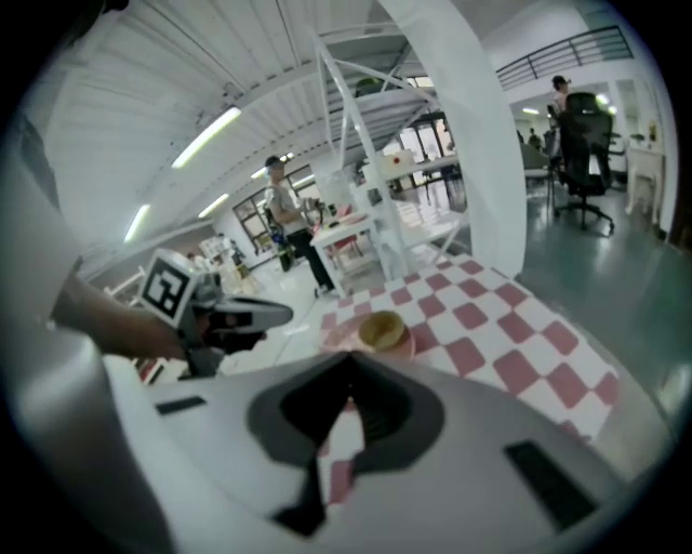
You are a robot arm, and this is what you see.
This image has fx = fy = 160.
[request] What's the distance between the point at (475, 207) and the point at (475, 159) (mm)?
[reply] 249 millimeters
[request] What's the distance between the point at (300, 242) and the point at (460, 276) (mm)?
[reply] 1564 millimeters
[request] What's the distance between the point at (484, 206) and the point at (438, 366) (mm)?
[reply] 796 millimeters
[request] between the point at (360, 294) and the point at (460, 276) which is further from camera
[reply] the point at (360, 294)
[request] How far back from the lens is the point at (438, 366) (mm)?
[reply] 292 millimeters
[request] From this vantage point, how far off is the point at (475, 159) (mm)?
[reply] 558 millimeters
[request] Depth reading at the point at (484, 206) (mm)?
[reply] 641 millimeters
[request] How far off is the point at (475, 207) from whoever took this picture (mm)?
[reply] 707 millimeters
